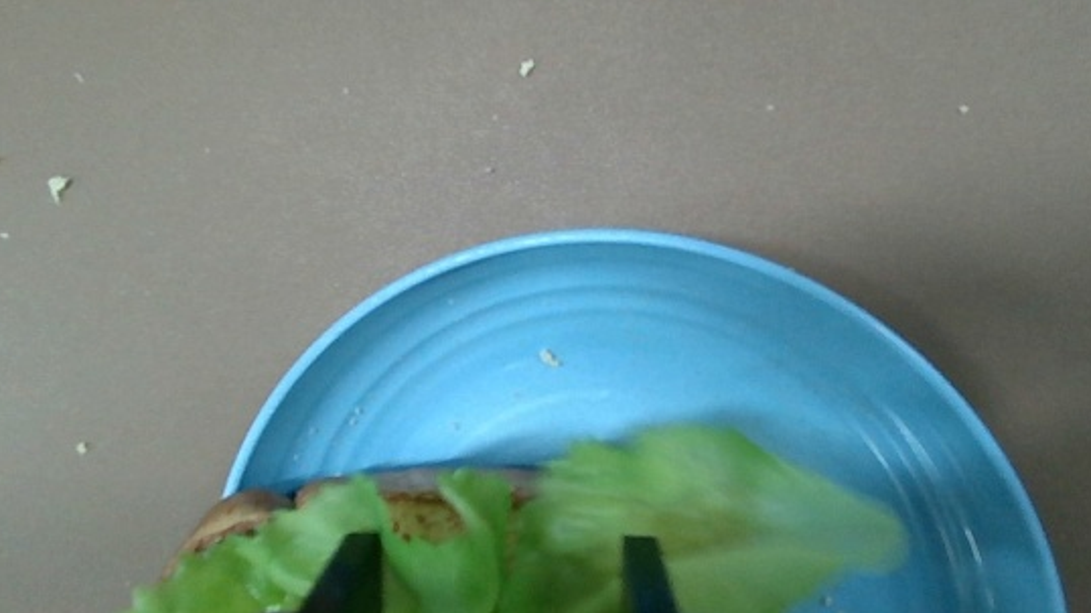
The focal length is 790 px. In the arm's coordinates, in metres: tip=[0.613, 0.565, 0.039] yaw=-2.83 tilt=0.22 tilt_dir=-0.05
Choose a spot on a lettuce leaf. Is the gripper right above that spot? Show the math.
Lettuce leaf: at (514, 583)
Spot straight below the gripper: (504, 579)
Offset right in the image: about 0.004 m
Offset up in the image: about 0.002 m
Image right, in the arm's axes = (cos(yaw), sin(yaw)) = (cos(-2.83), sin(-2.83)) = (-0.952, -0.307)
Image up, in the arm's axes = (-sin(yaw), cos(yaw)) = (0.307, -0.952)
Move = offset right * image right + offset up * image up = 0.004 * (-0.952, -0.307) + 0.002 * (0.307, -0.952) = (-0.003, -0.003) m
Target = tip + move = (0.613, 0.565) + (-0.003, -0.003) = (0.610, 0.562) m
Length of the move = sqrt((-0.003)^2 + (-0.003)^2) = 0.004 m
Lined up (within 0.02 m)? 0.004 < 0.02, so yes
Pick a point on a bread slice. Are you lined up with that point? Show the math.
Bread slice: at (400, 510)
Spot straight below the gripper: (504, 579)
Offset right in the image: about -0.018 m
Offset up in the image: about 0.017 m
Image right, in the arm's axes = (cos(yaw), sin(yaw)) = (cos(-2.83), sin(-2.83)) = (-0.952, -0.307)
Image up, in the arm's axes = (-sin(yaw), cos(yaw)) = (0.307, -0.952)
Move = offset right * image right + offset up * image up = -0.018 * (-0.952, -0.307) + 0.017 * (0.307, -0.952) = (0.022, -0.011) m
Target = tip + move = (0.613, 0.565) + (0.022, -0.011) = (0.635, 0.554) m
Length of the move = sqrt(0.022^2 + (-0.011)^2) = 0.025 m
Lined up (within 0.02 m)? 0.025 >= 0.02, so no
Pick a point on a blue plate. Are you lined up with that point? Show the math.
Blue plate: at (714, 354)
Spot straight below the gripper: (504, 579)
Offset right in the image: about 0.043 m
Offset up in the image: about 0.044 m
Image right, in the arm's axes = (cos(yaw), sin(yaw)) = (cos(-2.83), sin(-2.83)) = (-0.952, -0.307)
Image up, in the arm's axes = (-sin(yaw), cos(yaw)) = (0.307, -0.952)
Move = offset right * image right + offset up * image up = 0.043 * (-0.952, -0.307) + 0.044 * (0.307, -0.952) = (-0.027, -0.055) m
Target = tip + move = (0.613, 0.565) + (-0.027, -0.055) = (0.586, 0.510) m
Length of the move = sqrt((-0.027)^2 + (-0.055)^2) = 0.061 m
Lined up (within 0.02 m)? 0.061 >= 0.02, so no
